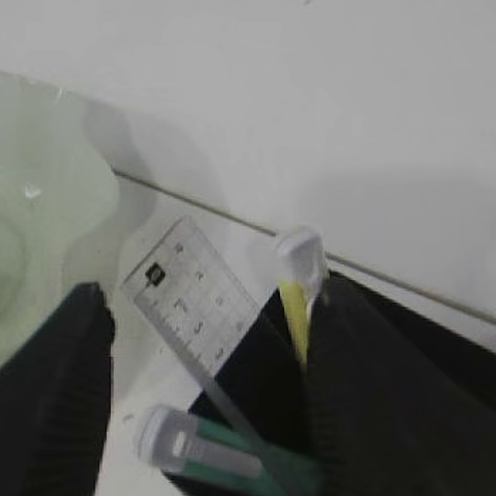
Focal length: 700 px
1. side-to-side offset of the ruler seen at (184,287) from fingertips
Roughly 0.004 m to the left.
2. how far ahead along the gripper direction is the ruler seen at (184,287)
0.055 m along the approach axis.
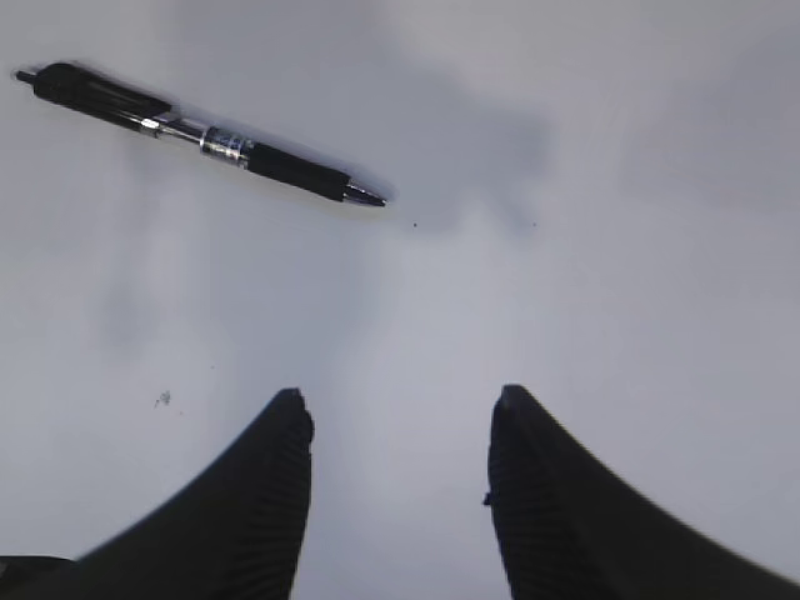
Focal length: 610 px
3. side-to-side offset of the pen seen at (65,84) from fingertips
Roughly 0.121 m to the left.
4. how far ahead along the gripper direction is the pen seen at (65,84)
0.146 m along the approach axis.
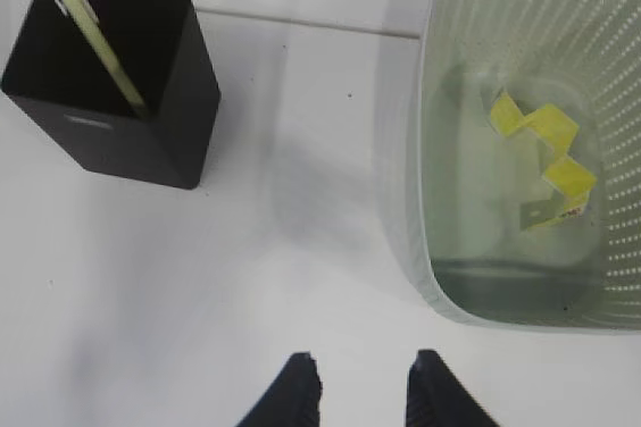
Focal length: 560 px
5. side-to-side offset of the basket seen at (630,264) from fingertips
Roughly 0.172 m to the right.
6. how far ahead along the gripper direction is the basket seen at (630,264)
0.212 m along the approach axis.
